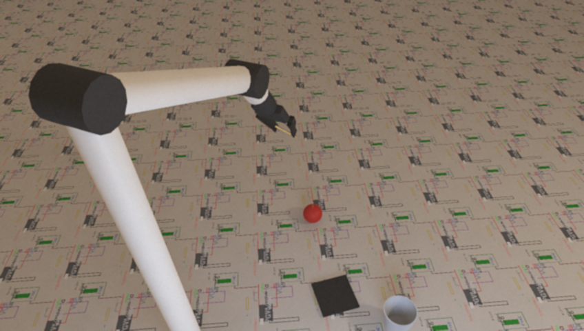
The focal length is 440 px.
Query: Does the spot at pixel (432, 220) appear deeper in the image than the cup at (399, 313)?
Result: Yep.
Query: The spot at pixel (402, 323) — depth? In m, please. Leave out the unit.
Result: 1.14
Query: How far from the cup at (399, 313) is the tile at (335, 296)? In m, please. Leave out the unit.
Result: 0.18
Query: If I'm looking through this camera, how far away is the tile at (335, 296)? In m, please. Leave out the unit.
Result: 1.20
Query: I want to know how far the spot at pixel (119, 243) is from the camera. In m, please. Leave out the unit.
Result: 1.36
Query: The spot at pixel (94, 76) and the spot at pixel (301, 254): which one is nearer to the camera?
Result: spot at pixel (94, 76)
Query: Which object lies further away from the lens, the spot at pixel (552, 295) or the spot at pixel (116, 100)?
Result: spot at pixel (552, 295)
